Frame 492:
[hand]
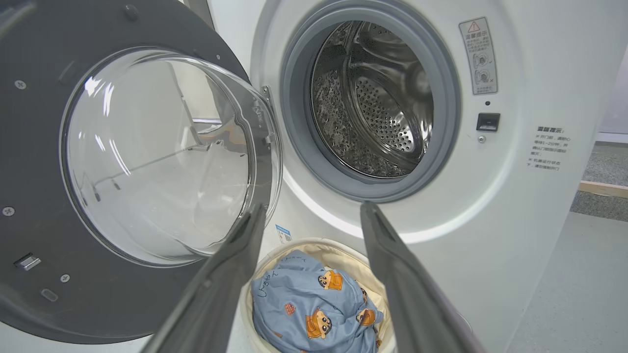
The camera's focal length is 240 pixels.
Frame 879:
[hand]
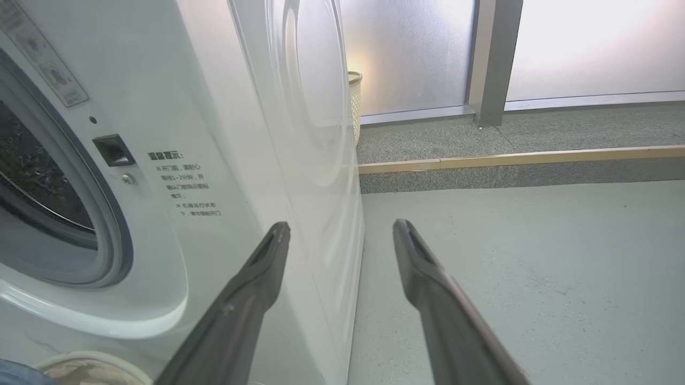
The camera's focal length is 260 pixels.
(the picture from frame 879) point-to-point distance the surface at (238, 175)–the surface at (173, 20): 8.0 cm
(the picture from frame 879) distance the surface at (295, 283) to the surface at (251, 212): 9.6 cm
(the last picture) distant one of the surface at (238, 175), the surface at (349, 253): the surface at (349, 253)
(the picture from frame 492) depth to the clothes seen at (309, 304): 42.1 cm
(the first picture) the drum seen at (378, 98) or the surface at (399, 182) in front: the surface at (399, 182)
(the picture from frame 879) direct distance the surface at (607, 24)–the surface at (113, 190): 136.5 cm
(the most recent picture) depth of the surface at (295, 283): 23.5 cm
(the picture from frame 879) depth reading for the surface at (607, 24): 82.4 cm
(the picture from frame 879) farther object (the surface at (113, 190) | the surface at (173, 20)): the surface at (113, 190)
